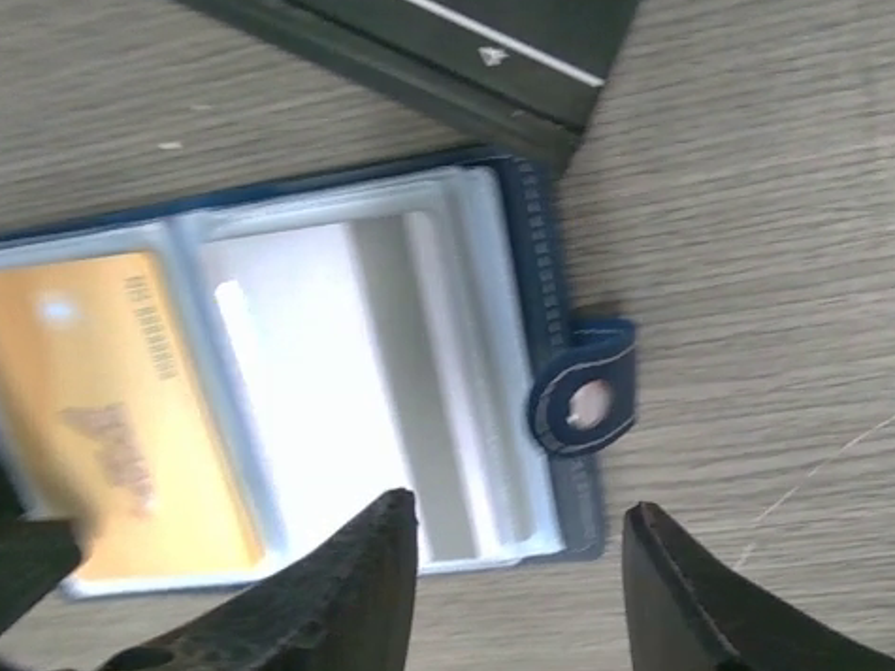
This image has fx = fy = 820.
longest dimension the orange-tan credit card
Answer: 8.4 cm
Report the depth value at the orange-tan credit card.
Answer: 19.1 cm
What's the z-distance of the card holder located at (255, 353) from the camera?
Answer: 18.8 cm
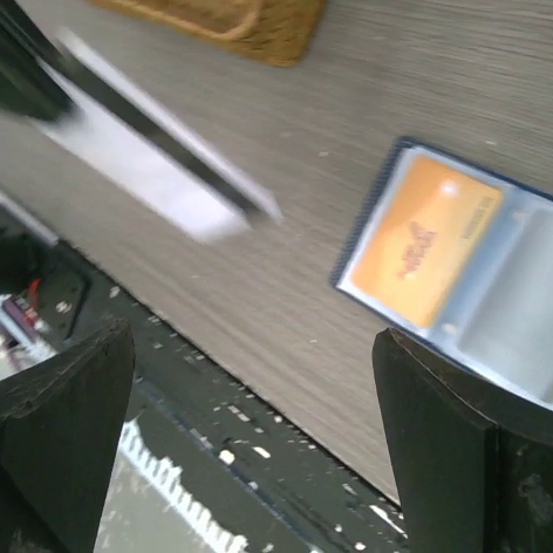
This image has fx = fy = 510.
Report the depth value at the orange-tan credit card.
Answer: 28.0 cm
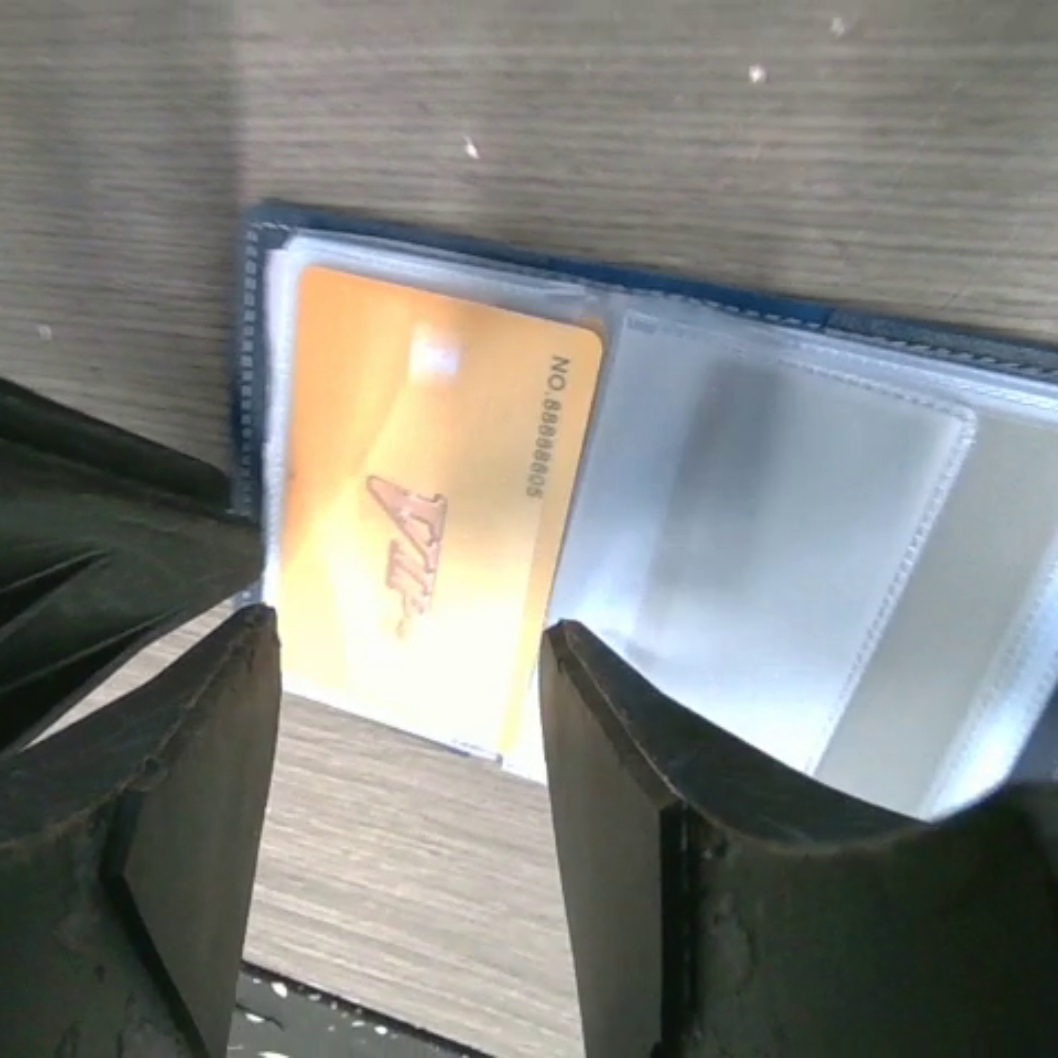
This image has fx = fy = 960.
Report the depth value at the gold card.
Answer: 16.8 cm
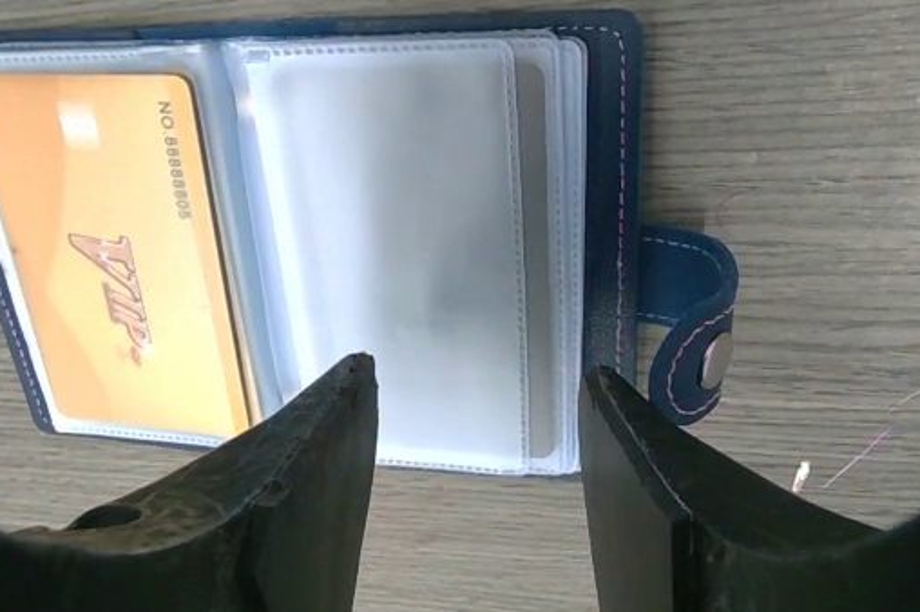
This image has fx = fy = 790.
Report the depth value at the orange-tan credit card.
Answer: 16.4 cm
